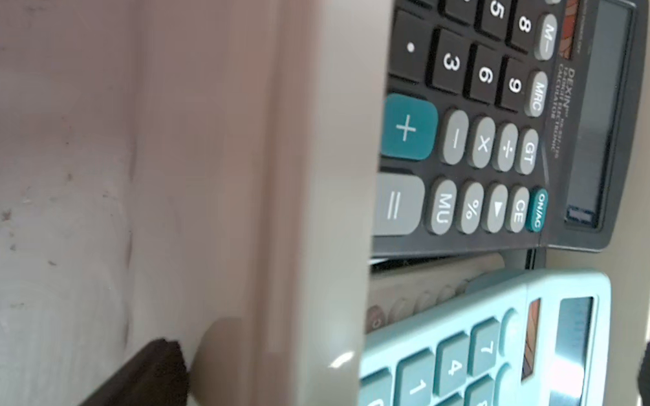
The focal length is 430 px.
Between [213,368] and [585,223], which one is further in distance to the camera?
[585,223]

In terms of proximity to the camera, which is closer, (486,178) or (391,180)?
(391,180)

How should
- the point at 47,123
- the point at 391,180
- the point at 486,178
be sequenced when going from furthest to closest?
the point at 47,123 → the point at 486,178 → the point at 391,180

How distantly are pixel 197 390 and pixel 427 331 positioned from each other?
0.079 meters

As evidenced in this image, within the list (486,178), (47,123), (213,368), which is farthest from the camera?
(47,123)

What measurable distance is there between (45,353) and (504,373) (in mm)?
164

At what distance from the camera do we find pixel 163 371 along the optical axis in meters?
0.099

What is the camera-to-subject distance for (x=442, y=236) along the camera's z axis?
0.463ft

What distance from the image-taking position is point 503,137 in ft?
0.469

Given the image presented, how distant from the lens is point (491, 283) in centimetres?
17.6

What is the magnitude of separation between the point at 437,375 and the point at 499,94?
9.5 cm

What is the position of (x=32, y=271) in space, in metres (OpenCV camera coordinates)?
(-0.091, 0.018, 0.177)

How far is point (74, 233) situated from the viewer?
0.593ft

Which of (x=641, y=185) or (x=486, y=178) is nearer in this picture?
(x=486, y=178)

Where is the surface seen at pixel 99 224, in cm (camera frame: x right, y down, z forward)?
(-7.7, 0.4, 18.4)

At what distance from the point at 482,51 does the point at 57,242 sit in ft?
0.510

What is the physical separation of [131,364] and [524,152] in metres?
0.128

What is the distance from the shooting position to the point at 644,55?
0.544ft

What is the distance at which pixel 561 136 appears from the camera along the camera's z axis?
161mm

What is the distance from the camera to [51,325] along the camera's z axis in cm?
18.5

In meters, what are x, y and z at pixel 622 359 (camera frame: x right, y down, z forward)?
(0.148, 0.075, 0.202)

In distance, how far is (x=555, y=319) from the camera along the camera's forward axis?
184 mm

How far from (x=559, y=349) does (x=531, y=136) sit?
0.315 ft
